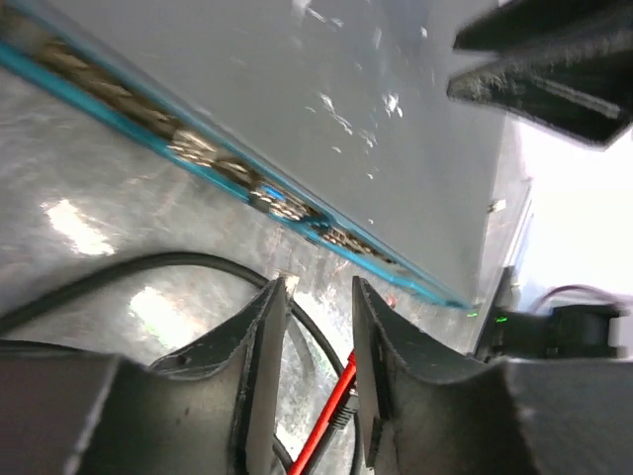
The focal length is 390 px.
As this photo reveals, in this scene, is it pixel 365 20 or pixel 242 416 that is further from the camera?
pixel 365 20

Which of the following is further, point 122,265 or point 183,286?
point 183,286

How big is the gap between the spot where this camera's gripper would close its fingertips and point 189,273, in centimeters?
6.6

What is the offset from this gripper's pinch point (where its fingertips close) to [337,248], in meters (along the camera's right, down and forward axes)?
(0.012, -0.012, 0.103)

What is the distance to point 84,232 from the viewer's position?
0.473 ft

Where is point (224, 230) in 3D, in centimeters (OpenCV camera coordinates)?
(-4.8, -0.4, 19.2)

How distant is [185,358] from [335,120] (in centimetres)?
14.1

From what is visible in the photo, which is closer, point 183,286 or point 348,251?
point 183,286

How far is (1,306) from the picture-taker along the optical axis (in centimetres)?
12.7

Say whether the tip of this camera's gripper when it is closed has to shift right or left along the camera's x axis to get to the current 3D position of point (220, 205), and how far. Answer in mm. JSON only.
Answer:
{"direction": "left", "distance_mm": 48}

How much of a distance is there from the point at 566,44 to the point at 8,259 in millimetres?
224

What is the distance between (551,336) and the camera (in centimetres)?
46.6

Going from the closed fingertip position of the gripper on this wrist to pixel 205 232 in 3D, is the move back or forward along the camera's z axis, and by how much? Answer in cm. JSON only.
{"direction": "forward", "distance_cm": 3.5}

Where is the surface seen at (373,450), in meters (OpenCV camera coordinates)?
(0.011, 0.046, 0.084)

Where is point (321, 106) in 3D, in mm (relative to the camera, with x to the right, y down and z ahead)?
(0, -61, 178)

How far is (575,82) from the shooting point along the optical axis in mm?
171

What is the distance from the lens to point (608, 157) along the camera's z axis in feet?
1.967

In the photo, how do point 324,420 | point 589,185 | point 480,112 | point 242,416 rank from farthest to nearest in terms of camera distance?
point 589,185 → point 480,112 → point 324,420 → point 242,416

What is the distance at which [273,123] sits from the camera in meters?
0.156

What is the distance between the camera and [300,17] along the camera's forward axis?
16.5 cm

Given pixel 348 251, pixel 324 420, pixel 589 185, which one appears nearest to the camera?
pixel 324 420

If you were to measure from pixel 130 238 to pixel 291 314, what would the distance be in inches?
4.10

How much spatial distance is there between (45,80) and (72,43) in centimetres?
3.8

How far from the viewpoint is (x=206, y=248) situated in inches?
7.28

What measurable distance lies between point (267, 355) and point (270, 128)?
0.095m

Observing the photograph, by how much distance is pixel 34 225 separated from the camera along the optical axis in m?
0.132

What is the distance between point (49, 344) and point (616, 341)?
1.657 feet
